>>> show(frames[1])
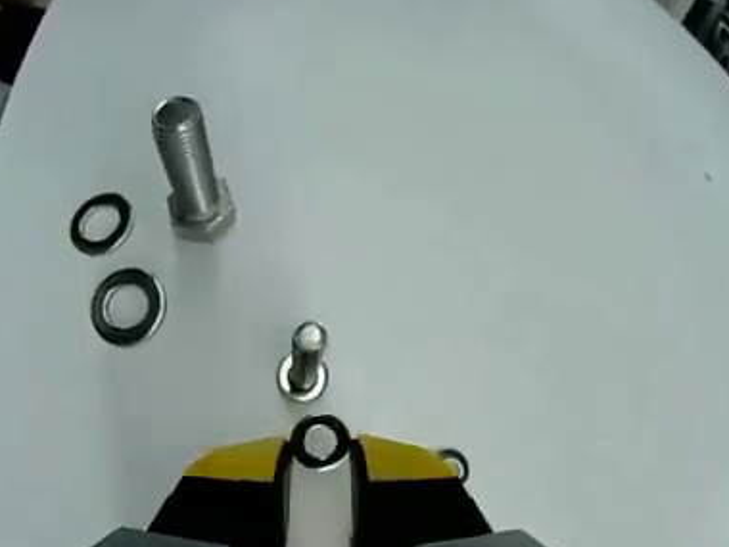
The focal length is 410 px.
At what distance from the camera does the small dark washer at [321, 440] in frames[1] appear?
131 mm.
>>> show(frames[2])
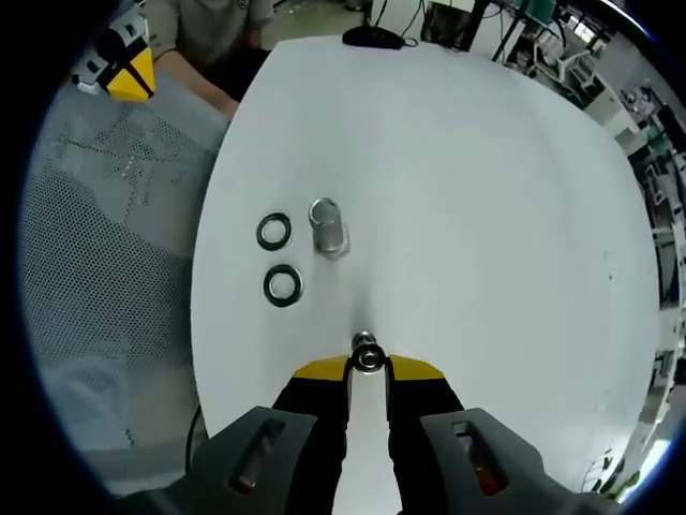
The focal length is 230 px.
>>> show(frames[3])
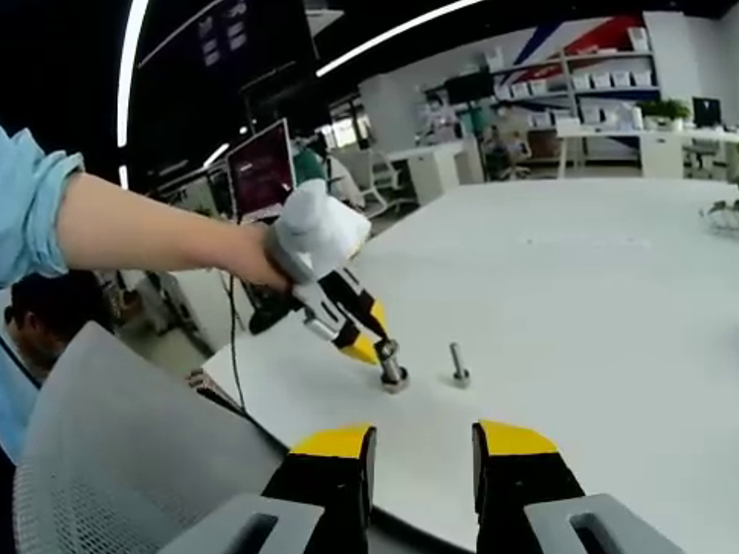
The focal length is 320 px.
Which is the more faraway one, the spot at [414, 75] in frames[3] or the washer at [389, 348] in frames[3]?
It's the spot at [414, 75] in frames[3].
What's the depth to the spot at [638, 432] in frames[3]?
Estimated at 195 mm.
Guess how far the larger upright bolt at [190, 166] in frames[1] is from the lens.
About 137 mm.
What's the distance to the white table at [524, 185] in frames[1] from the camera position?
The camera is 227 mm from the white table at [524, 185] in frames[1].
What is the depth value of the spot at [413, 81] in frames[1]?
It's 251 mm away.
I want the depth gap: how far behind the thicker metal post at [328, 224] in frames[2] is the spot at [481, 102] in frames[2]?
My estimate is 124 mm.
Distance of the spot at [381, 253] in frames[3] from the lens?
Roughly 859 mm from the viewpoint.
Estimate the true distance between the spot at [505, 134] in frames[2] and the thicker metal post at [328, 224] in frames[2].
It's about 295 mm.
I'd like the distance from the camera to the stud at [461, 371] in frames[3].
It's roughly 345 mm from the lens.
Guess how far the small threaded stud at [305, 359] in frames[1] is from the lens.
Maybe 113 mm.
